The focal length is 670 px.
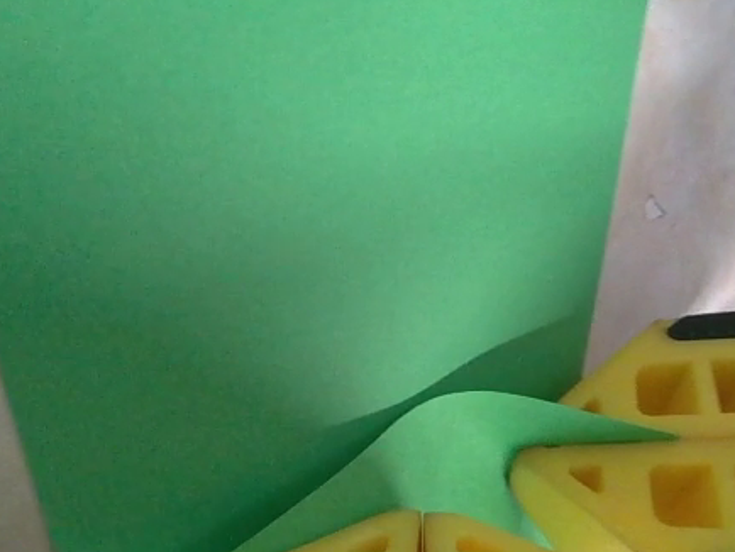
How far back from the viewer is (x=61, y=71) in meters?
0.058

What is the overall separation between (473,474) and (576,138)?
61mm

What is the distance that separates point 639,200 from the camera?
139 mm

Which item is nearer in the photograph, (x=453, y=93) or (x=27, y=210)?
(x=27, y=210)

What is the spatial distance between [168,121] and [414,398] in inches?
2.16

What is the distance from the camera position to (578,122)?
0.375 ft

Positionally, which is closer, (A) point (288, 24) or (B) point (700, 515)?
(A) point (288, 24)

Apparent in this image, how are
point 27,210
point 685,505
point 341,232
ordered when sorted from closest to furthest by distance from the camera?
point 27,210 → point 341,232 → point 685,505

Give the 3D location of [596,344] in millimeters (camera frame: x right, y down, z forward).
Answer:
(50, 15, 140)

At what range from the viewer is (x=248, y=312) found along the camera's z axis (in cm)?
7.6

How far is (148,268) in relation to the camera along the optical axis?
6.7 cm

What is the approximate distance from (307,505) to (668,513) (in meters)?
0.065

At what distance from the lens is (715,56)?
5.86 inches

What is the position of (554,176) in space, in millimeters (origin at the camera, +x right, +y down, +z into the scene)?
(32, -17, 113)

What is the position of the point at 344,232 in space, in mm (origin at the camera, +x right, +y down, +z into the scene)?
(-3, -5, 83)

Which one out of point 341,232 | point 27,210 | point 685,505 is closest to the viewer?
point 27,210

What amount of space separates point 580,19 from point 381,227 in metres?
0.052

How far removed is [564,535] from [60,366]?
0.280ft

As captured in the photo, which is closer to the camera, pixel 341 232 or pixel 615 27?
pixel 341 232

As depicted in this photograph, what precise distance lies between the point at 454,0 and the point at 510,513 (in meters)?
0.088

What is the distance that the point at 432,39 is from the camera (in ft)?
0.282

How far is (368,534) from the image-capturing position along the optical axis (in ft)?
0.270

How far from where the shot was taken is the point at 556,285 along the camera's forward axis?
0.122m
